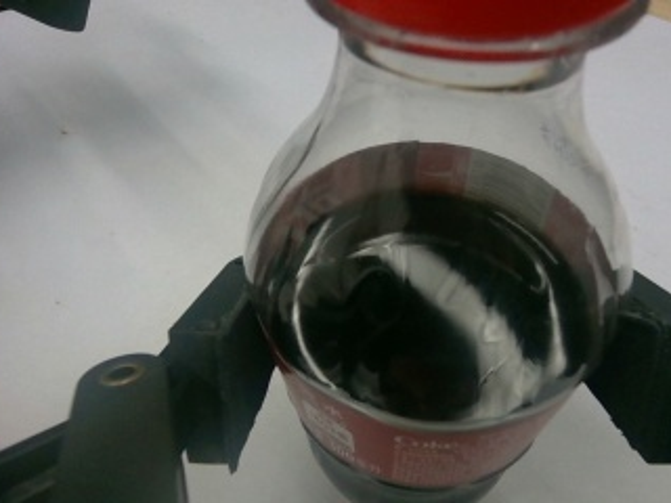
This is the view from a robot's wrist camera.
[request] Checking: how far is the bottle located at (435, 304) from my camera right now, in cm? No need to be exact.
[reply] 6 centimetres
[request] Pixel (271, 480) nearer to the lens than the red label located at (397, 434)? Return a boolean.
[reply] False
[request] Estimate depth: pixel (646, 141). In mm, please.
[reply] 254 millimetres
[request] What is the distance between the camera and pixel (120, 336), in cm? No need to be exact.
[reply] 20 centimetres
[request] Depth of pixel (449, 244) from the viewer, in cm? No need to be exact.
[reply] 6 centimetres
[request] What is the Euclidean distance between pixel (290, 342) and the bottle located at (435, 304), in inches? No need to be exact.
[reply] 1 inch
